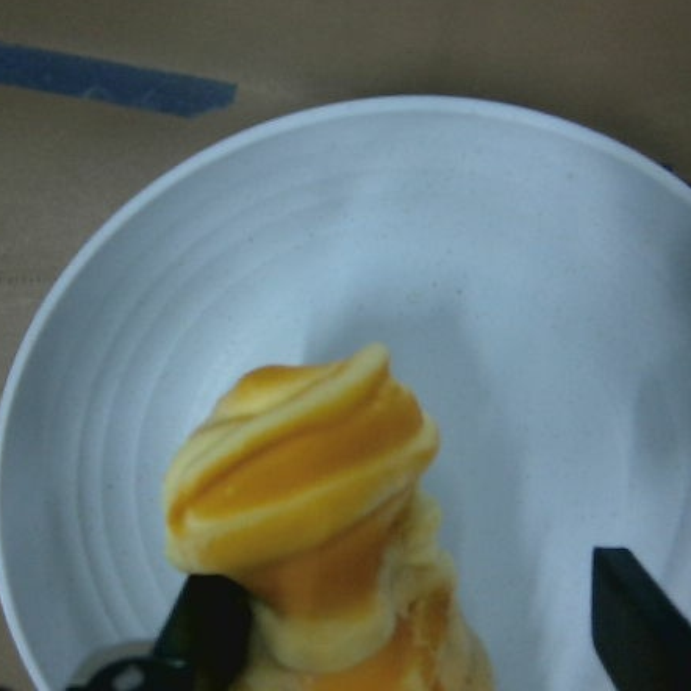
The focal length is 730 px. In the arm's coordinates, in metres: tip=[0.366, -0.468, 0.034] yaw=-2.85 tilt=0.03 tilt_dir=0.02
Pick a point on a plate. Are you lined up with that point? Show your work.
Plate: at (608, 358)
Spot straight below the gripper: (410, 577)
Error right in the image ~ 0.053 m
Error up in the image ~ 0.042 m
Image right, in the arm's axes = (cos(yaw), sin(yaw)) = (cos(-2.85), sin(-2.85)) = (-0.958, -0.287)
Image up, in the arm's axes = (-sin(yaw), cos(yaw)) = (0.287, -0.958)
Move = error right * image right + error up * image up = 0.053 * (-0.958, -0.287) + 0.042 * (0.287, -0.958) = (-0.039, -0.055) m
New position = tip + move = (0.366, -0.468) + (-0.039, -0.055) = (0.327, -0.523) m
Distance to move = sqrt((-0.039)**2 + (-0.055)**2) = 0.067 m
Lined up (within 0.02 m)? 0.067 >= 0.02, so no
